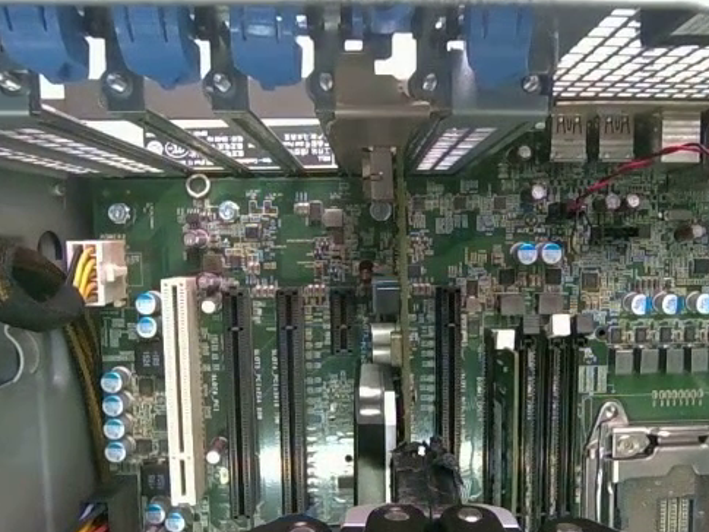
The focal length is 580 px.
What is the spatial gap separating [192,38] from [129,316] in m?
0.147

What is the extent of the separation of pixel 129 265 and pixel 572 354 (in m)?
0.178

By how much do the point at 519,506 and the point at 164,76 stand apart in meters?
0.205

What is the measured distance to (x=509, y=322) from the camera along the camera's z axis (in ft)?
0.739

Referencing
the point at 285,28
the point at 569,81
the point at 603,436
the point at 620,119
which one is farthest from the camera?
the point at 603,436

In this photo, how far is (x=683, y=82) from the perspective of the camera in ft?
0.551

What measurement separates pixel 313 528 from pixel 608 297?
0.170 m

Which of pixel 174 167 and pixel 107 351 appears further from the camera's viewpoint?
pixel 107 351

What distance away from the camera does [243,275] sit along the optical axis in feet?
0.752

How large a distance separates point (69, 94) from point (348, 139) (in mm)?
61

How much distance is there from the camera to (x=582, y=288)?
225mm

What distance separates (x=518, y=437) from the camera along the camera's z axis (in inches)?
8.88

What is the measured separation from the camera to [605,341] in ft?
0.740

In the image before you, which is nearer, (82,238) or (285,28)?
(285,28)

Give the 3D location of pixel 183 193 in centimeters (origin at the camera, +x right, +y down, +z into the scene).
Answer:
(-6.6, -2.8, 22.9)

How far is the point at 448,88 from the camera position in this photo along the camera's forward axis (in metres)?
0.116

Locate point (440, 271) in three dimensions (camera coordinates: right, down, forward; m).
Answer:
(0.034, 0.002, 0.227)

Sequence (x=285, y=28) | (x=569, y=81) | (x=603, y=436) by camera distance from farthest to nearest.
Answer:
(x=603, y=436) > (x=569, y=81) > (x=285, y=28)

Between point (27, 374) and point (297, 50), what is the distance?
15.4 cm

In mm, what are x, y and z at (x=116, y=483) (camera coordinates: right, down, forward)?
(-93, 85, 225)

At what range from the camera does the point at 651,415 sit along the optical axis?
226 mm

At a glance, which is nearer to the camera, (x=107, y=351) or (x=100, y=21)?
(x=100, y=21)

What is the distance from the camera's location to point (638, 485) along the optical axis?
22.6 cm
